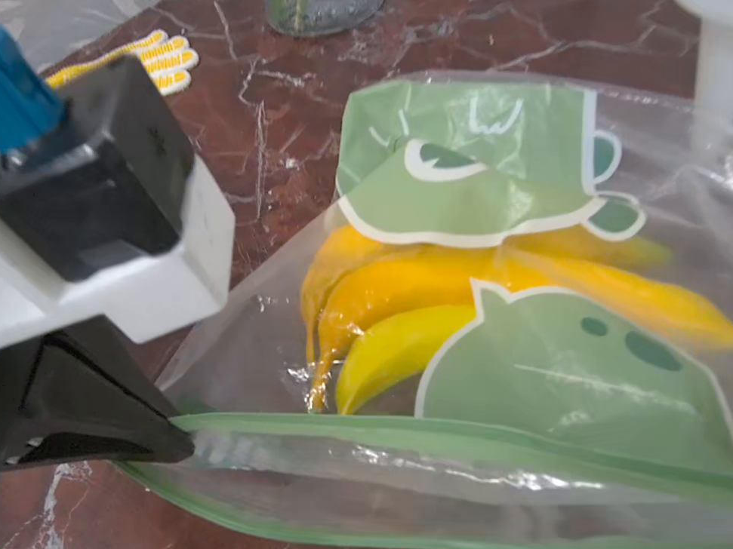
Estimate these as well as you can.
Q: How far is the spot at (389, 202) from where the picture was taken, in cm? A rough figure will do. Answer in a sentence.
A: Seen from the camera, the spot at (389, 202) lies at a depth of 26 cm.
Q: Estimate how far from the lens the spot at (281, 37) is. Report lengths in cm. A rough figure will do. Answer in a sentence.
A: From where the picture was taken, the spot at (281, 37) is about 53 cm away.
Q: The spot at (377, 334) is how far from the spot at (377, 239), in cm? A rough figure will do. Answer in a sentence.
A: Between the spot at (377, 239) and the spot at (377, 334), the distance is 4 cm.
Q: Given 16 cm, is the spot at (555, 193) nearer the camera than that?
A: no
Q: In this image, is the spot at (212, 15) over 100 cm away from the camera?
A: no
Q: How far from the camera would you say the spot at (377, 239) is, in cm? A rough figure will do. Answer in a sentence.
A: Relative to the camera, the spot at (377, 239) sits at a depth of 25 cm.
